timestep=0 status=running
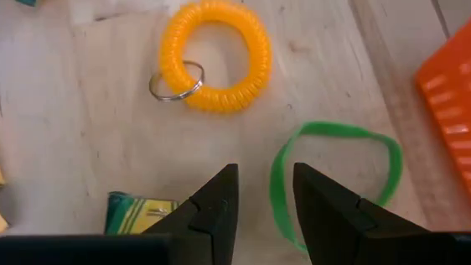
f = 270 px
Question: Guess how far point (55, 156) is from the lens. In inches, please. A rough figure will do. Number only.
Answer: 5

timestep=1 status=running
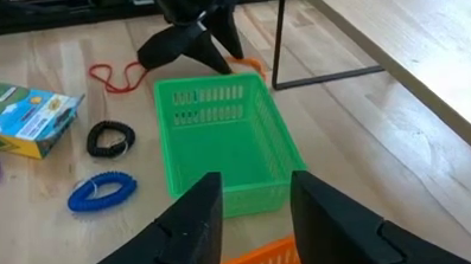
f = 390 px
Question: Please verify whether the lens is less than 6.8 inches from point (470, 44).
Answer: no

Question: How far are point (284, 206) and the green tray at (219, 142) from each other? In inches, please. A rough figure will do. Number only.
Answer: 4

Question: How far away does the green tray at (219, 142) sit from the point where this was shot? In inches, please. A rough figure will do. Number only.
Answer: 16

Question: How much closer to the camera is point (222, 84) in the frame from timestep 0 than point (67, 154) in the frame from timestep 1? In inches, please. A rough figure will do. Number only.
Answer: 10

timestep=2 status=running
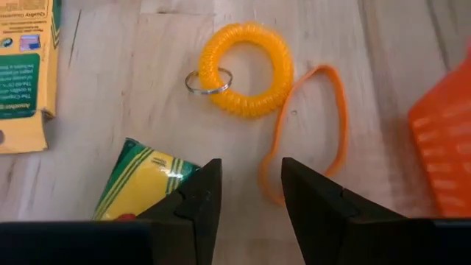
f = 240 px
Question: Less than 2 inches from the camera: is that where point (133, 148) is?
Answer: no

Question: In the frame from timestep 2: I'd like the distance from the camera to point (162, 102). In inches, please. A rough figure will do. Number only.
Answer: 5

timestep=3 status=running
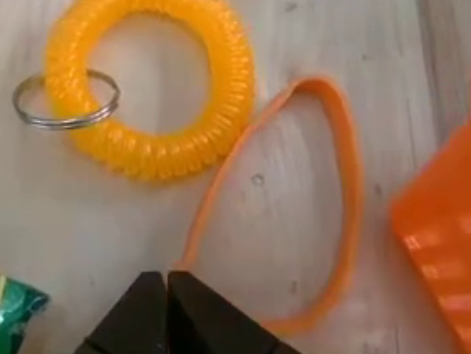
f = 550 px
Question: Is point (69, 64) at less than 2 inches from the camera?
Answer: no

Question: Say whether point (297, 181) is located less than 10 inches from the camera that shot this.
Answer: yes

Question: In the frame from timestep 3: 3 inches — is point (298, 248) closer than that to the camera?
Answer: no

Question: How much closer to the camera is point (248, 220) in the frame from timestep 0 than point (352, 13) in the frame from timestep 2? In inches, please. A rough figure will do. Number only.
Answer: 1

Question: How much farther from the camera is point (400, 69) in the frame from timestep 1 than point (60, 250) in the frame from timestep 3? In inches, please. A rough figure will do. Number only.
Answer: 6

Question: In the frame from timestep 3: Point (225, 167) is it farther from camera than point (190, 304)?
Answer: yes

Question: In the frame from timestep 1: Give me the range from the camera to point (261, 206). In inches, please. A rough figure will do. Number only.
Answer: 13

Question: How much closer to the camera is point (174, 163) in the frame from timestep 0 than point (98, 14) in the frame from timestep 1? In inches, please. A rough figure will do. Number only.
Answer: 19

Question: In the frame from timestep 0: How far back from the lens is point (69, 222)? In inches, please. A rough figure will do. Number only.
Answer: 4

